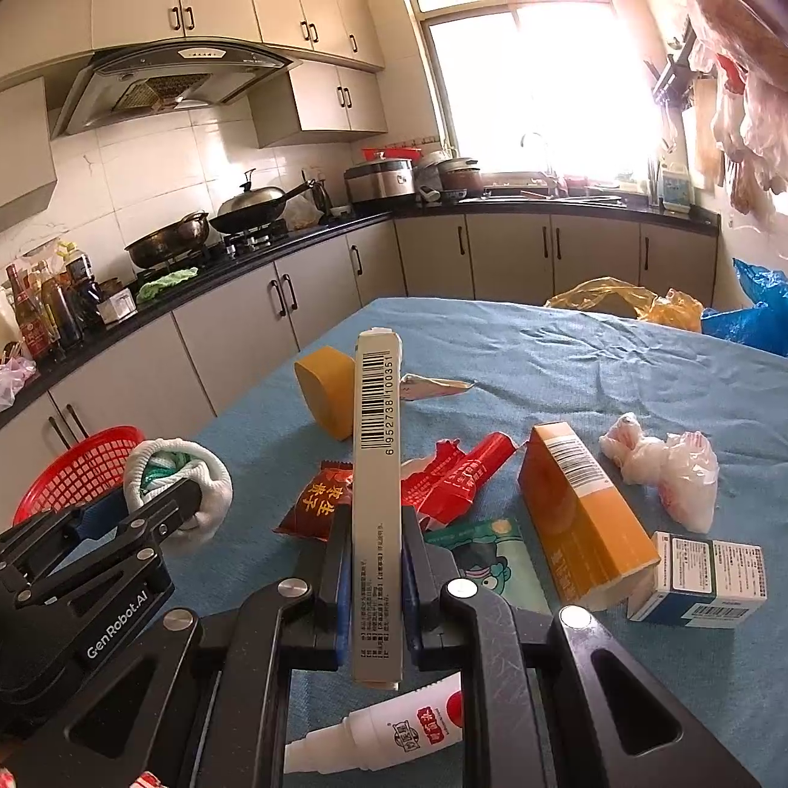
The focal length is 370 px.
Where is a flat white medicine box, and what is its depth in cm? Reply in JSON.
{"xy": [377, 461], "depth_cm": 10.5}
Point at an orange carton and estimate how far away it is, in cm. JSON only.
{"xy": [583, 516], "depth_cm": 15.0}
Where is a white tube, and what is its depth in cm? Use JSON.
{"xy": [377, 728], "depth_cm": 10.3}
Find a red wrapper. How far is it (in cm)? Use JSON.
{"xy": [462, 473], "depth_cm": 18.3}
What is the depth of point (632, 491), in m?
0.195
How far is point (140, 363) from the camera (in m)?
0.810
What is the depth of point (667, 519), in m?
0.169
